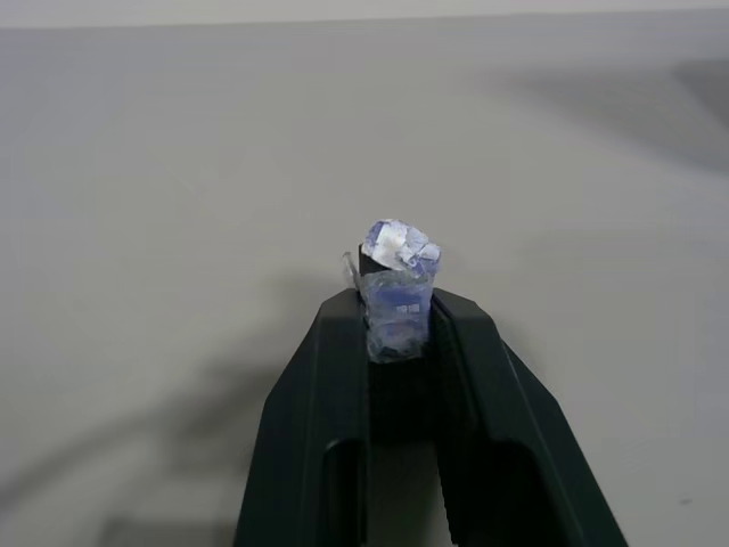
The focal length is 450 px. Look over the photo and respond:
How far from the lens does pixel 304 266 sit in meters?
0.113

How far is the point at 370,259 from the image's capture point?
3.43 inches

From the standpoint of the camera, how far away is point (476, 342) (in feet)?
0.237

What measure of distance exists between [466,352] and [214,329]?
0.059 metres

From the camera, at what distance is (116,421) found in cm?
8.8

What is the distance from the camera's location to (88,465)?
0.083 m

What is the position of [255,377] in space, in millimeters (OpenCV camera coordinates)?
(-23, 22, 95)

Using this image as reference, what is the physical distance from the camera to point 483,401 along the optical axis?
0.063m

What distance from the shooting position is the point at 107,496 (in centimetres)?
8.0

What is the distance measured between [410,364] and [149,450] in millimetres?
52

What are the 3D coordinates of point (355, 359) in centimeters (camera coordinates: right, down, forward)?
(-0.1, 1.3, 6.9)

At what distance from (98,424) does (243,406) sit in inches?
1.11

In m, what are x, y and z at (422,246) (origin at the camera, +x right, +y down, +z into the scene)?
(0.011, -0.005, 0.088)

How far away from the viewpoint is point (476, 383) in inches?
2.57

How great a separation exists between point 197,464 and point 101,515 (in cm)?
1.7

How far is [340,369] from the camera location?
67 millimetres

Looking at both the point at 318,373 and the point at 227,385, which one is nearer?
the point at 318,373

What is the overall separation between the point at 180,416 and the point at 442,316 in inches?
2.19

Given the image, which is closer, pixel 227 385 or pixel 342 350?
pixel 342 350

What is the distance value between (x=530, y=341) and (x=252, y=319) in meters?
0.062
